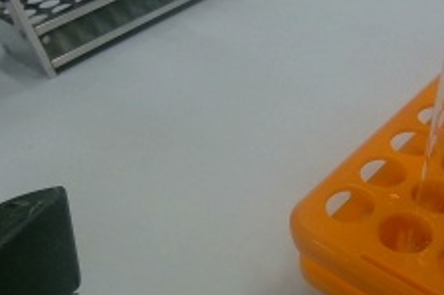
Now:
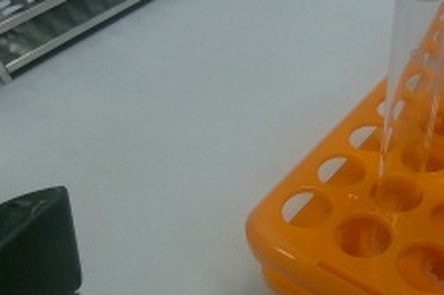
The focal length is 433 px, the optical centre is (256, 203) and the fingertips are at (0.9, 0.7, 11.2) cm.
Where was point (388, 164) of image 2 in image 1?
[430, 168]
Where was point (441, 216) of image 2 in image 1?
out of view
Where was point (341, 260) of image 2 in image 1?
[383, 254]
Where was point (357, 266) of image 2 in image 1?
[399, 260]
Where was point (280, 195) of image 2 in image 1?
[324, 191]
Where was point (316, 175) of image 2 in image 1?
[358, 175]
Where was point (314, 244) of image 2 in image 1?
[356, 238]
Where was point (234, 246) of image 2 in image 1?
[270, 241]
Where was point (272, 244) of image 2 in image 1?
[315, 236]
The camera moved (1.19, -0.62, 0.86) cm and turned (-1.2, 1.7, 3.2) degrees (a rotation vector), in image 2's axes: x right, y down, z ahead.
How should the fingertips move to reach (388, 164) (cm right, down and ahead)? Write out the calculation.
In image 1: (430, 168)
Lens distortion: small
With the camera's turn undone = (430, 168) rotated by (1.2, -1.7, -3.2) degrees = (413, 150)
Parallax in x = 413 - 388 = 25 px
Pixels from centre = 413 - 256 = 157 px
Depth = (focal length * move right - pixels from centre * move ahead) / parallax = (433 * 1.19 - 157 * 0.86) / 25 = (515.27 - 135.02) / 25 = 380.25 / 25 = 15.2 cm
Right of the camera = (x - centre x) * depth / focal length = (388 - 256) * 15.2 / 433 = 4.6 cm
Down from the camera = (y - centre y) * depth / focal length = (164 - 203) * 15.2 / 433 = -1.4 cm
Offset = (right, down, depth) - fingertips = (4.6, -1.4, 15.2) - (0.9, 0.7, 11.2) = (3.7, -2.1, 4.0) cm
Would the fingertips close on that exact spot? no
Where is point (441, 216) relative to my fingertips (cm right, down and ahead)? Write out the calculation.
In image 1: out of view, so can't triangulate
Estimated depth ~ 14.4 cm
Right of the camera = (x - centre x) * depth / focal length = (441 - 256) * 14.4 / 433 = 6.2 cm
Down from the camera = (y - centre y) * depth / focal length = (216 - 203) * 14.4 / 433 = 0.4 cm
Offset = (right, down, depth) - fingertips = (6.2, 0.4, 14.4) - (0.9, 0.7, 11.2) = (5.3, -0.3, 3.2) cm
Would the fingertips close on that exact spot? no
